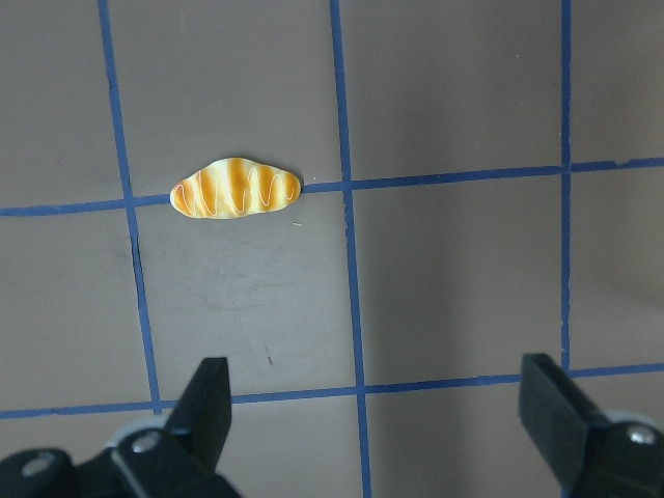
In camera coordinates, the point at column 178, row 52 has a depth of 510 mm.
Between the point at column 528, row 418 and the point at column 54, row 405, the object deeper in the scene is the point at column 54, row 405.
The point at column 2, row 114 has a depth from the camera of 518 mm.
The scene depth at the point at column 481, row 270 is 550 mm.
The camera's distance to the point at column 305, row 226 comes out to 540 mm.
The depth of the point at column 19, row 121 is 519 mm.
